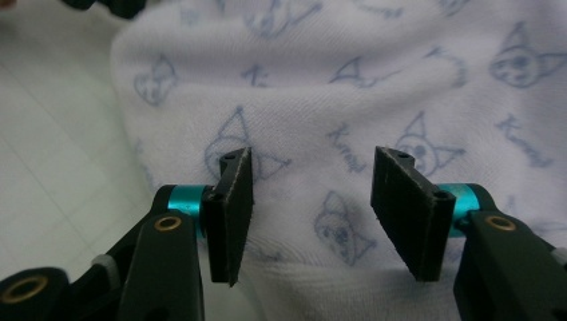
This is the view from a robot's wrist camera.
Prompt: depth from camera for the cloth at (375, 74)
Roughly is fine. Tell me briefly.
Response: Looks like 16 centimetres.

Prompt: Tell me if point (544, 206) is nearer to the camera than 5 centimetres.
Response: nope

Prompt: Measure point (115, 158) to the cloth at (375, 74), straight line. Roughly is fine. Tell me briefly.
Response: Somewhere around 15 centimetres.

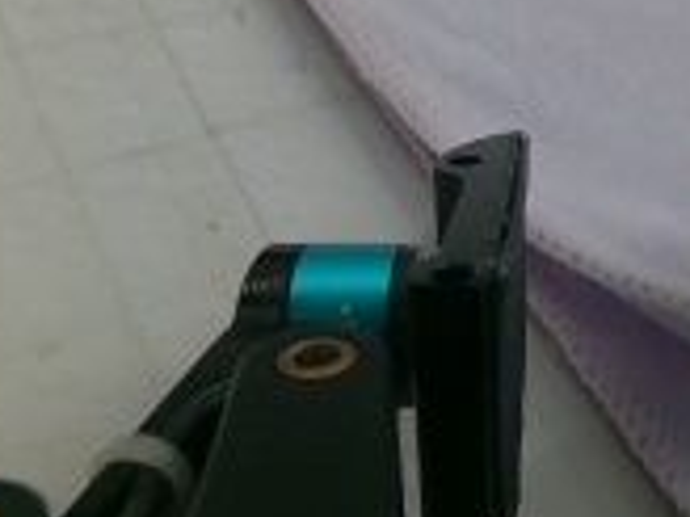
Prompt: depth from camera for point (612, 292)
Roughly is fine. Tell me briefly.
Response: Looks like 11 centimetres.

Prompt: Tell me if point (153, 14) is nearer to the camera than 7 centimetres.
Response: nope

Prompt: Measure point (52, 481) to point (317, 27), straight line. Roughly is fine. Tell me briefly.
Response: Somewhere around 8 centimetres.

